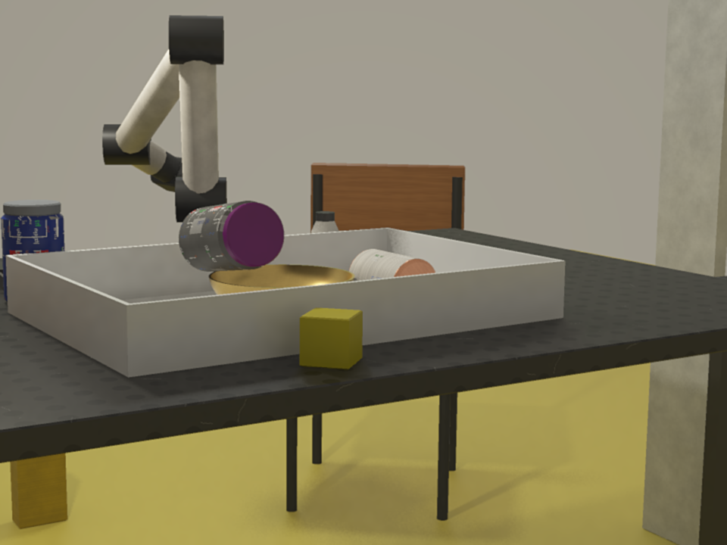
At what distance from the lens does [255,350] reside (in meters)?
1.282

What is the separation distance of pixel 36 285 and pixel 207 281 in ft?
1.008

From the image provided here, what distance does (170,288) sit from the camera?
1649 millimetres

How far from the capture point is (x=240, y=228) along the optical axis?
56.25 inches

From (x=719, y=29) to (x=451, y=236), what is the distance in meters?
0.779

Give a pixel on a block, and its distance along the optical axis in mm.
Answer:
(331, 338), 1241 mm

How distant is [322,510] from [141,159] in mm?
1208

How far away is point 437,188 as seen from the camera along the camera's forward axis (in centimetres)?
318.1

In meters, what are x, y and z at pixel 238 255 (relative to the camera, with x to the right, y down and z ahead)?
(-0.151, -0.021, 1.427)

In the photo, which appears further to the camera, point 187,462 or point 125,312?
point 187,462

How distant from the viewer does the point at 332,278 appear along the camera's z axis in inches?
62.44

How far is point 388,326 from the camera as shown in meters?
1.377

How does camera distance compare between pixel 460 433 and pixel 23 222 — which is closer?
pixel 23 222

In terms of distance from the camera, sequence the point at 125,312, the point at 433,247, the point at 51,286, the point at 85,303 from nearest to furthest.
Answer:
the point at 125,312, the point at 85,303, the point at 51,286, the point at 433,247

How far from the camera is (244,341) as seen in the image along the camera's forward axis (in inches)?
50.10

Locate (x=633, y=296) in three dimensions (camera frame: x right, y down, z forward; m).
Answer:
(0.388, 0.034, 1.693)

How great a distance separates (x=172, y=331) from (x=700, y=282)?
933mm

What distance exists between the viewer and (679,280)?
72.28 inches
